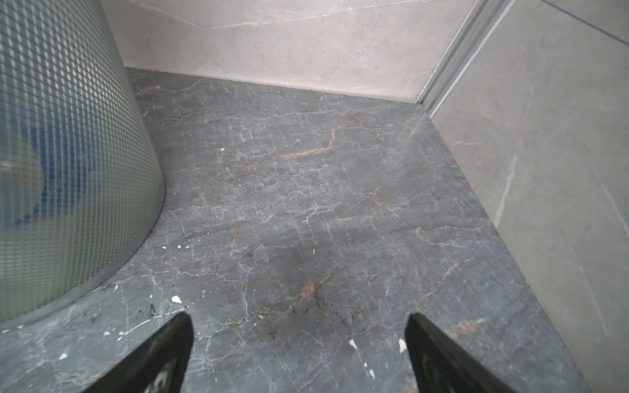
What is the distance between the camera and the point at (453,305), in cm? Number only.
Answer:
23.3
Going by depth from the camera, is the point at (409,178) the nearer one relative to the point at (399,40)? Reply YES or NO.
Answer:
YES.
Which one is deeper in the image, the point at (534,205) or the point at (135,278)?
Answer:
point at (534,205)
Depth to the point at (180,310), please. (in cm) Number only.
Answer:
19.0
